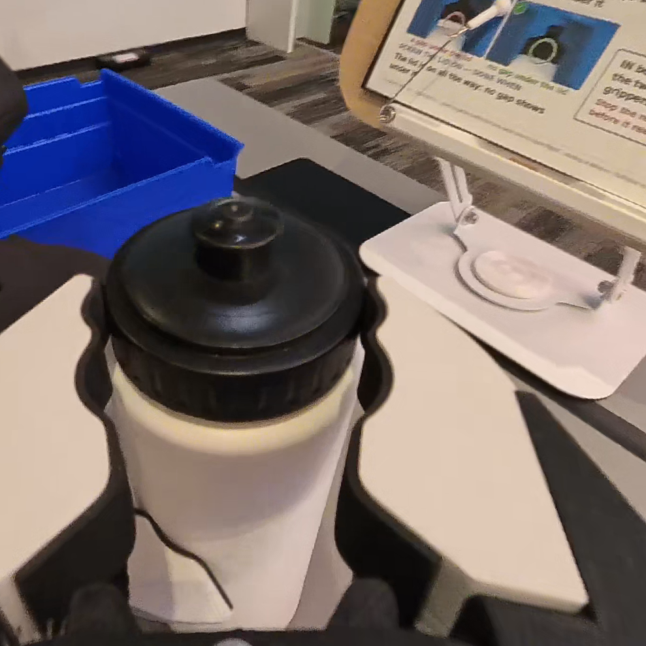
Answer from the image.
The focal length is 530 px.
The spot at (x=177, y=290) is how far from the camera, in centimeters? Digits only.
11.4

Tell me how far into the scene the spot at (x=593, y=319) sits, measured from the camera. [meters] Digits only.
0.470

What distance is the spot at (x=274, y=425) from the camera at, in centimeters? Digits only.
12.4

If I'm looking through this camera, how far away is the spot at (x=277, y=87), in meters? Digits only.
2.805

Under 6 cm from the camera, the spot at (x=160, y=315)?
No

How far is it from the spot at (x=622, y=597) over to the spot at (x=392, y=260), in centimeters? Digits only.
43.1

